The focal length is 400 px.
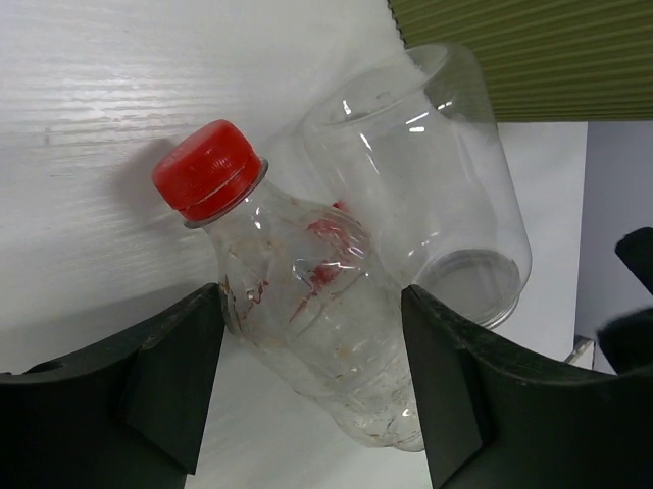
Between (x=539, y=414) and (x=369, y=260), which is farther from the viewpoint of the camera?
(x=369, y=260)

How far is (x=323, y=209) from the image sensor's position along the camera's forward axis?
0.15 m

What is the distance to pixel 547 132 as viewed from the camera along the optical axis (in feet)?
1.10

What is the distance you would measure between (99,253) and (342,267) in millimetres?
80

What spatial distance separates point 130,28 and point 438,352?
13.4 centimetres

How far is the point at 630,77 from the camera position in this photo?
0.16 meters

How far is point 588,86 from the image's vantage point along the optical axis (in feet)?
0.56

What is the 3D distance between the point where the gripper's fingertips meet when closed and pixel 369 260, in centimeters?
2.5

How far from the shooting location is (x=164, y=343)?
0.10 metres

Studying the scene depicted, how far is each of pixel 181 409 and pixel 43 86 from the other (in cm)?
9.9

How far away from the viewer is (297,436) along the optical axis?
0.20 m

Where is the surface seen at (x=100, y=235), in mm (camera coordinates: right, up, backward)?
(-74, 5, -127)

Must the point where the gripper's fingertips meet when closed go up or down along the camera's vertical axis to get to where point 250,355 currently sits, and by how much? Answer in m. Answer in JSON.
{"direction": "down", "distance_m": 0.029}

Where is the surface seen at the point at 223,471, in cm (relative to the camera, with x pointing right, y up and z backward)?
(-4.6, -9.7, -17.3)

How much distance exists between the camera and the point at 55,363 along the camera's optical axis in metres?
0.08

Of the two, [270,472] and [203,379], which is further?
[270,472]

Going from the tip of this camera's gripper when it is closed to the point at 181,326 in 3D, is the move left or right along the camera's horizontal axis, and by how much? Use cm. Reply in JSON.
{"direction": "left", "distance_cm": 3.4}

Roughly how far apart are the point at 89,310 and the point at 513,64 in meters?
0.20

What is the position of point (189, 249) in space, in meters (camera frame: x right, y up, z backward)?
(-0.052, 0.000, -0.147)

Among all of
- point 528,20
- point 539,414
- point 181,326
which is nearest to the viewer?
point 539,414

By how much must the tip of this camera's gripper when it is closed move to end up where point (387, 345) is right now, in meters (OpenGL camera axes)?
(0.028, -0.020, -0.003)

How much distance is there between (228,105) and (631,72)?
159 mm

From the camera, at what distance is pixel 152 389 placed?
0.09m

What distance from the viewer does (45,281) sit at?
0.392 ft

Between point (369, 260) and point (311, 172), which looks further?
point (311, 172)

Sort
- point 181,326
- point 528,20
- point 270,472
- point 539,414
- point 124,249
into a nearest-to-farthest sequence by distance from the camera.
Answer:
point 539,414
point 181,326
point 124,249
point 528,20
point 270,472

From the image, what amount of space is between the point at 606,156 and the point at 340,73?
393 millimetres
